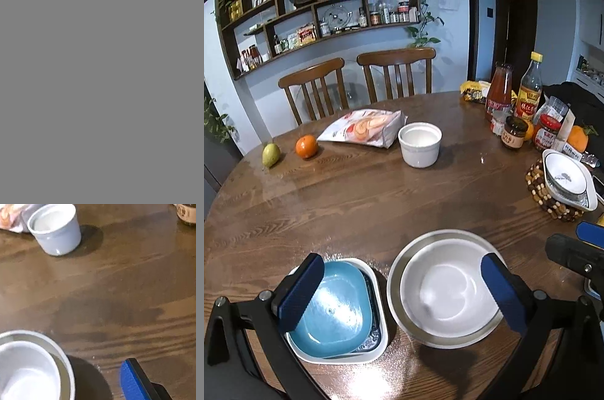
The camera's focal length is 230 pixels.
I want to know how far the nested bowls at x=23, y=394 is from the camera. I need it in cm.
The nested bowls at x=23, y=394 appear at a camera distance of 25.5 centimetres.

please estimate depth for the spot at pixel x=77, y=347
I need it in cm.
The depth at the spot at pixel x=77, y=347 is 29.0 centimetres.

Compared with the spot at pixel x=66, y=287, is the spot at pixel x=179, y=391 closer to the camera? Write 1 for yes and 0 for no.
1

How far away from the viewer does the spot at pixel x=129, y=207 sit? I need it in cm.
The depth of the spot at pixel x=129, y=207 is 43.5 centimetres.

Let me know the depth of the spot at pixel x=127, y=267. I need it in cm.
The distance between the lens and the spot at pixel x=127, y=267 is 34.9 centimetres.

